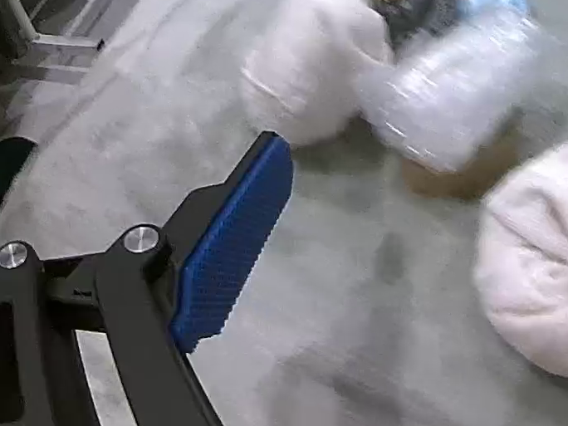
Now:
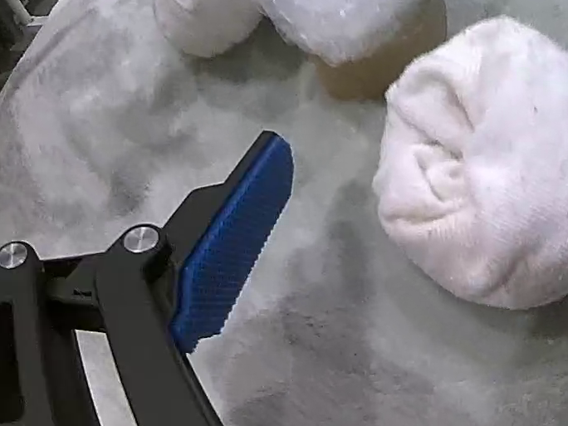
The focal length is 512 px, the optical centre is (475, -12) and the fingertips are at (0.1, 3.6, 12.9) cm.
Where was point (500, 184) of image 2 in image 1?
out of view
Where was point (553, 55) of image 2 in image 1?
out of view
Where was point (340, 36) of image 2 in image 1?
[450, 153]
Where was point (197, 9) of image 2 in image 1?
[303, 113]
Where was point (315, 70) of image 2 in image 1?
[399, 166]
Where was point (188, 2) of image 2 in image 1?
[293, 105]
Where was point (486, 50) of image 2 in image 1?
out of view
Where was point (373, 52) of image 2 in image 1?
[472, 165]
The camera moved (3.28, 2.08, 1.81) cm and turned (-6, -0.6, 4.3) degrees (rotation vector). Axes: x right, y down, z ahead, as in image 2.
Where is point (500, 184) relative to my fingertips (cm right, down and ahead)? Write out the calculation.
Same point in image 1: out of view, so can't triangulate
Depth by eye ≈ 9.4 cm
Right of the camera ≈ 0.5 cm
Down from the camera ≈ 3.8 cm
Offset = (right, down, depth) − fingertips = (0.5, 3.8, 9.4) − (0.1, 3.6, 12.9) = (0.4, 0.2, -3.5) cm
Would closing now pinch that exact spot? maybe
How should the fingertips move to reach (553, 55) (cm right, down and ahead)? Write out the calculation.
Same point in image 1: out of view, so can't triangulate
Depth by eye ≈ 11.4 cm
Right of the camera = (x − centre x) × depth / focal length = (553 − 475) × 11.4 / 512 = 1.7 cm
Down from the camera = (y − centre y) × depth / focal length = (55 − (-12)) × 11.4 / 512 = 1.5 cm
Offset = (right, down, depth) − fingertips = (1.7, 1.5, 11.4) − (0.1, 3.6, 12.9) = (1.6, -2.1, -1.5) cm
Would closing now pinch that exact spot? no
